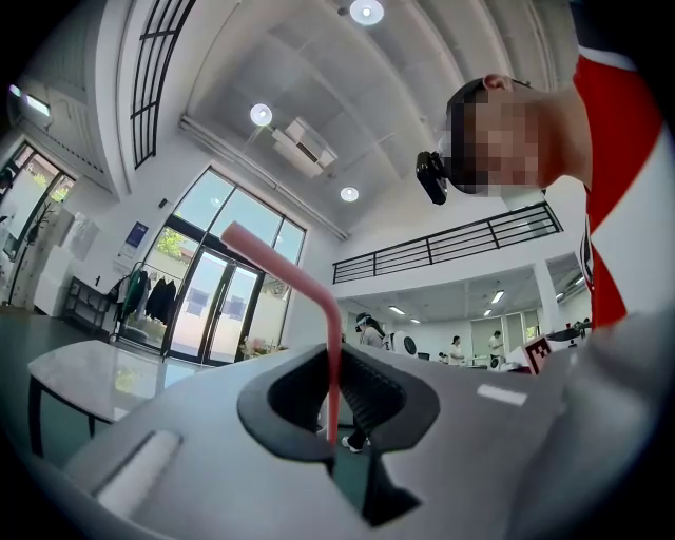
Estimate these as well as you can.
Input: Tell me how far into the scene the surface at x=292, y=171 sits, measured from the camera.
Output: Roughly 473 cm
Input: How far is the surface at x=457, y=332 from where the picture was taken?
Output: Roughly 609 cm
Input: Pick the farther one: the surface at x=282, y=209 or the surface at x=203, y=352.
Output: The surface at x=282, y=209
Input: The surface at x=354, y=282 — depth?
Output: Roughly 466 cm
